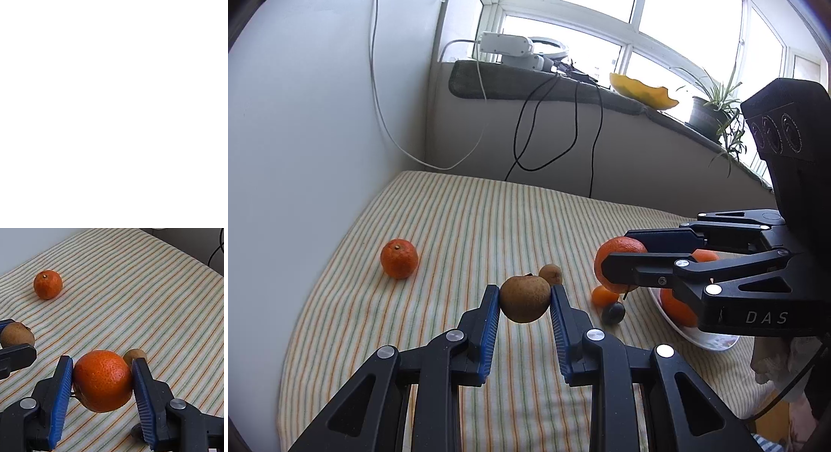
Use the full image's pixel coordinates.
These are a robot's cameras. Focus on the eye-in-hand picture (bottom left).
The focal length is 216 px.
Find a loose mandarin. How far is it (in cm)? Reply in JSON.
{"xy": [47, 284], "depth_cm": 26.8}
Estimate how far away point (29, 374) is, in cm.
21.5
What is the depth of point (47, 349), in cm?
23.4
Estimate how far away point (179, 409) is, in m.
0.072
